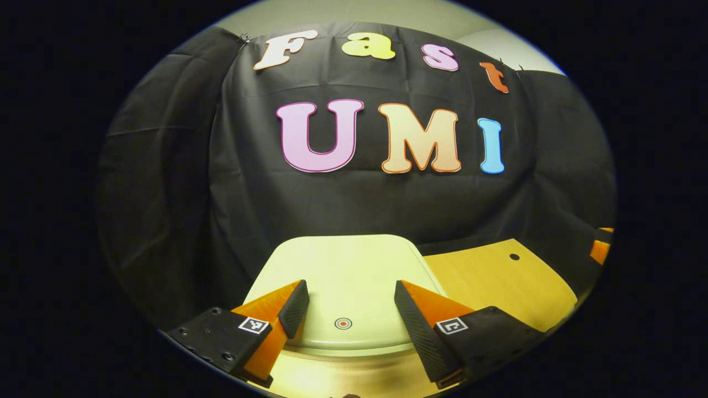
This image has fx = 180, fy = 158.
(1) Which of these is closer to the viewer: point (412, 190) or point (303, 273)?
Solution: point (303, 273)
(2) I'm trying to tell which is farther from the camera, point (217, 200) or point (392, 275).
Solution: point (217, 200)
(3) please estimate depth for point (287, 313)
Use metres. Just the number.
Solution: 0.086
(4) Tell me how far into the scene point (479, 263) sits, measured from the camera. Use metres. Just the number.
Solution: 0.482
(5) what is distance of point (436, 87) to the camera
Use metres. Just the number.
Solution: 0.490
